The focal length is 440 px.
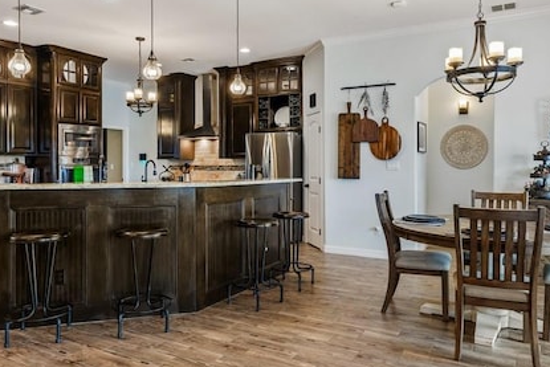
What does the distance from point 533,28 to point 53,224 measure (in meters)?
5.15

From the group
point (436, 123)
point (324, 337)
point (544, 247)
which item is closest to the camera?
point (544, 247)

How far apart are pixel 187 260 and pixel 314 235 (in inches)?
132

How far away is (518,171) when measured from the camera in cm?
489

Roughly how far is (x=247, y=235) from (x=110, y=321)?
139cm

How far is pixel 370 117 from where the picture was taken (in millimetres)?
5716

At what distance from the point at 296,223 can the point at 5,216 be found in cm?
310

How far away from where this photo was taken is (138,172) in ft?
29.0

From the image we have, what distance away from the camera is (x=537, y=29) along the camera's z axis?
473 cm

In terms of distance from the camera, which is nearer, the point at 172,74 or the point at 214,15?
the point at 214,15

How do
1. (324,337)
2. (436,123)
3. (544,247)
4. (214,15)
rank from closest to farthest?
(544,247)
(324,337)
(214,15)
(436,123)

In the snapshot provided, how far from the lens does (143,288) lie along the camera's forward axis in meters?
3.48

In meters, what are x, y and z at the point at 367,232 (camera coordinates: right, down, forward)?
(1.23, 0.64, 5.77)

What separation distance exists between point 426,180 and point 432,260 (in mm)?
4200

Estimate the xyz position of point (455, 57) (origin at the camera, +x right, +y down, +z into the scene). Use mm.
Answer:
(1370, -958, 3265)

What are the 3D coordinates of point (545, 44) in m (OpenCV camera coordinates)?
(2.97, -1.53, 4.70)

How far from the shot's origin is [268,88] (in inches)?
279

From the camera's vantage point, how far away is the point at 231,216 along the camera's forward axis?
3.95 m

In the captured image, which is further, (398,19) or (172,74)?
(172,74)

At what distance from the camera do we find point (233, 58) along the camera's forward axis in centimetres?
708

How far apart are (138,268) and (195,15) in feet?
9.95

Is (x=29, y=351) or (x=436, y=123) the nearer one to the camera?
(x=29, y=351)

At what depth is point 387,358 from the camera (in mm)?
2711
